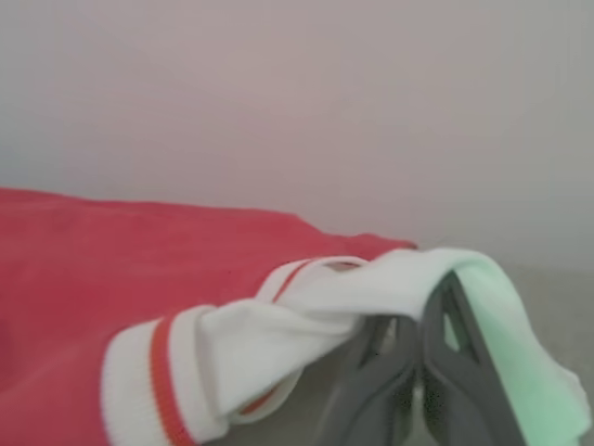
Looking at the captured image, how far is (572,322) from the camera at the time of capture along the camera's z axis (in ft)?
0.788

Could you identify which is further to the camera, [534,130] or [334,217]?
[334,217]

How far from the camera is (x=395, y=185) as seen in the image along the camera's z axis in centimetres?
40.9

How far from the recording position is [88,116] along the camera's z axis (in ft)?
1.434

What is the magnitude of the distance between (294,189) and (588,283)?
242 millimetres

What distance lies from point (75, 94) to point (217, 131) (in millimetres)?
105

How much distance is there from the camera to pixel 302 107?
38.5 centimetres

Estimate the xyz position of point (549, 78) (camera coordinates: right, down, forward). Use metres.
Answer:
(0.162, -0.094, 0.322)

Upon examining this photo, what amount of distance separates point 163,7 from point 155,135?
10.7 centimetres

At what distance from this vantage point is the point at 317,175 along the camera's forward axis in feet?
1.385

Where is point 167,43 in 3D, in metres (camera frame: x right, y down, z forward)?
(-0.085, -0.120, 0.377)

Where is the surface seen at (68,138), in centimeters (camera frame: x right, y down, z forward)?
(-17.4, -6.7, 45.6)

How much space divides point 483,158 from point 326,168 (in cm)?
12.0

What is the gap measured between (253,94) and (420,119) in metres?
0.119

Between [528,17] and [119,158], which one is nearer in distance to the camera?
[528,17]

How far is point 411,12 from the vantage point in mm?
317

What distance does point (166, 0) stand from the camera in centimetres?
35.4

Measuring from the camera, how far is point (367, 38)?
1.102 feet

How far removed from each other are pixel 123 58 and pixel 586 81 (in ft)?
1.032

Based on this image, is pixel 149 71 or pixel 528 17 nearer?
pixel 528 17

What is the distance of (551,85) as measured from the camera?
32.4 centimetres
